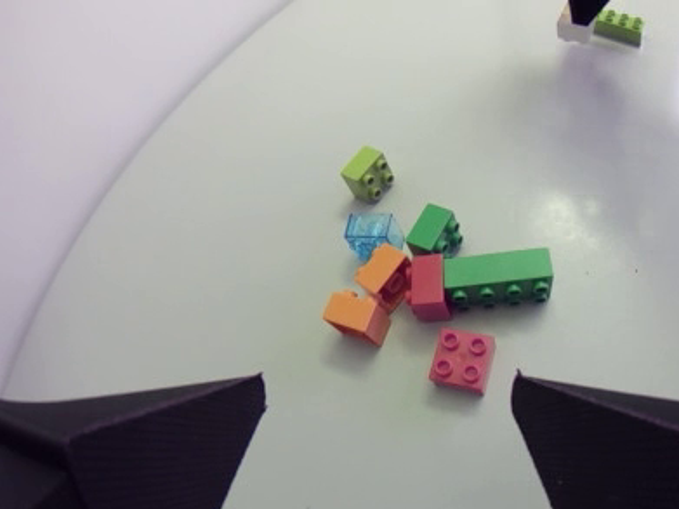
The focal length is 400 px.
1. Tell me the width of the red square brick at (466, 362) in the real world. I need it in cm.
3.2 cm
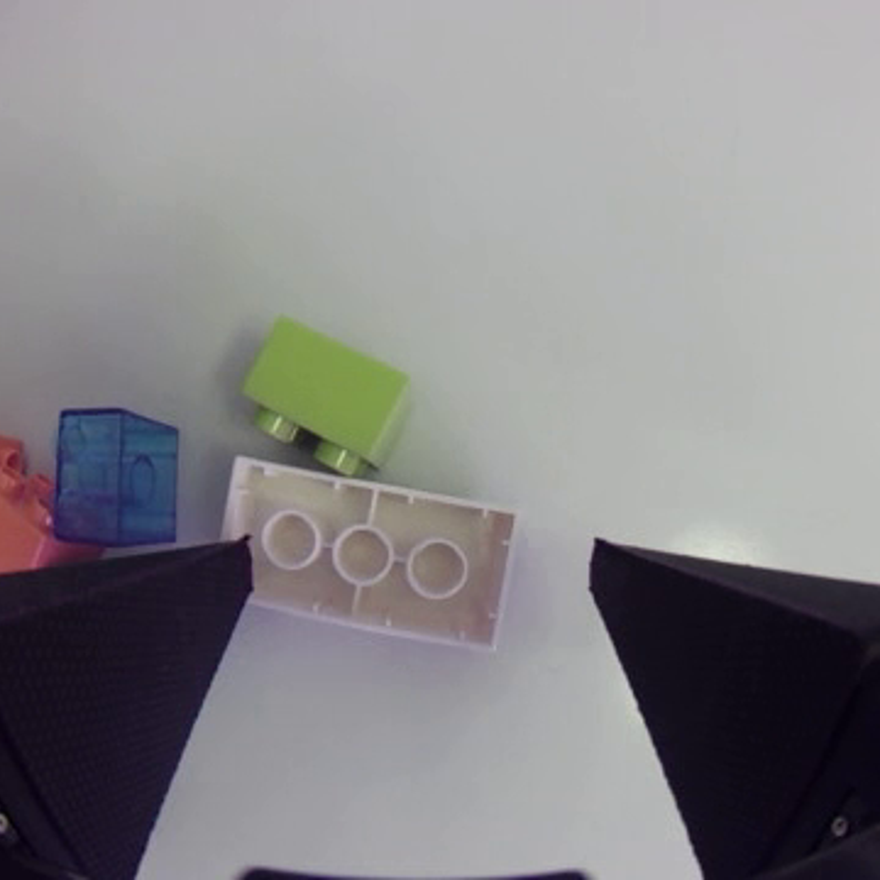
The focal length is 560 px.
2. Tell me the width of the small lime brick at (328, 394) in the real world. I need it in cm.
2.1 cm
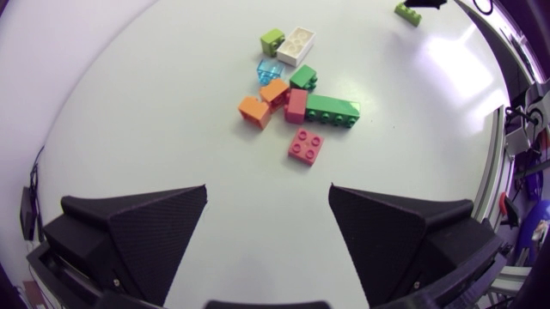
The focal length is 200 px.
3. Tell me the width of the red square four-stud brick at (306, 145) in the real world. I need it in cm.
3.1 cm
